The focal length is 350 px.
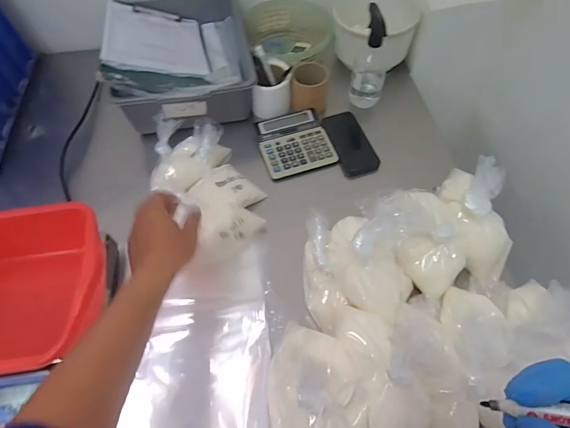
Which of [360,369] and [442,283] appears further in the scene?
[442,283]

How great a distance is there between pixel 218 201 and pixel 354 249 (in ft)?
0.852

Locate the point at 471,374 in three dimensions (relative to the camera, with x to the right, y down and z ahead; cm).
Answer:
(22.7, 19.6, 42.8)

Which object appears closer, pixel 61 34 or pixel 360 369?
pixel 360 369

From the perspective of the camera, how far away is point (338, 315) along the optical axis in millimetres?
533

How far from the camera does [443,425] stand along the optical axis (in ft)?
1.403

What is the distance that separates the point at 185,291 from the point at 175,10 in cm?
80.8

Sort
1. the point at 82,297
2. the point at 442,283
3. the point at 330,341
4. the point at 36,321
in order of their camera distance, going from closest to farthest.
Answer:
the point at 82,297, the point at 330,341, the point at 442,283, the point at 36,321

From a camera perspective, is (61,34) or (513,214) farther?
(61,34)

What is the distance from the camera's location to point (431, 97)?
1.008m

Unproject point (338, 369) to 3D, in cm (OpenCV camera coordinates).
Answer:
(6.9, 20.2, 45.4)

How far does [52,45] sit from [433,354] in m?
1.286

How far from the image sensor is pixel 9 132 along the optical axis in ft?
2.740

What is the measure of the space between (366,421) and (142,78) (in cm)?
71.6

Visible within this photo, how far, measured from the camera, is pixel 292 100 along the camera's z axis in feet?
2.722

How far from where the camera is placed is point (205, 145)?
0.714 m

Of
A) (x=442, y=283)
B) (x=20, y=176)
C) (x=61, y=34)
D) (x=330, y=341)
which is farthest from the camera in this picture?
(x=61, y=34)

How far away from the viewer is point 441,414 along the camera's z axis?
17.04 inches

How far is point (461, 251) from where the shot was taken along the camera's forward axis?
0.556m

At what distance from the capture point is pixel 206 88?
2.416 ft

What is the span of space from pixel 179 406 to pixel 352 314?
0.954ft

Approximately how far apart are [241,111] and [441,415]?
72.2cm

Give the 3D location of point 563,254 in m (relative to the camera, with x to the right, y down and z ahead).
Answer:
(0.587, 0.086, 0.741)
